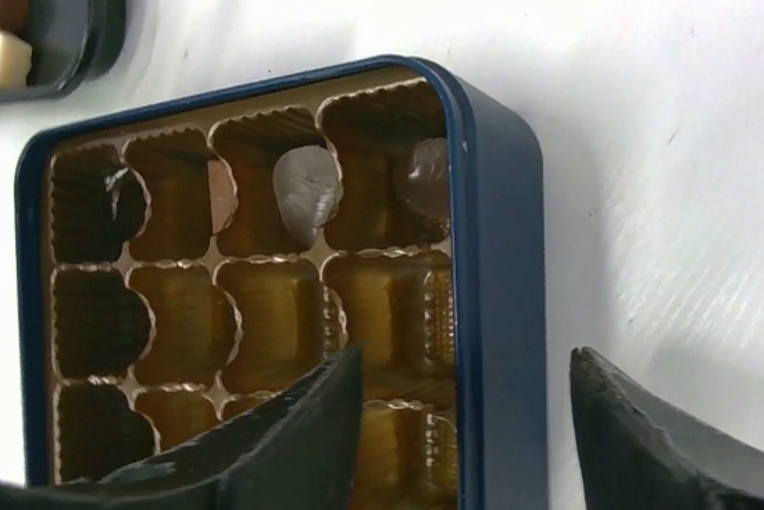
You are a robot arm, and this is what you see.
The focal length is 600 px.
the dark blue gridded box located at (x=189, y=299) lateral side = left
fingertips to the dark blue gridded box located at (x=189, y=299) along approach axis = 52 mm
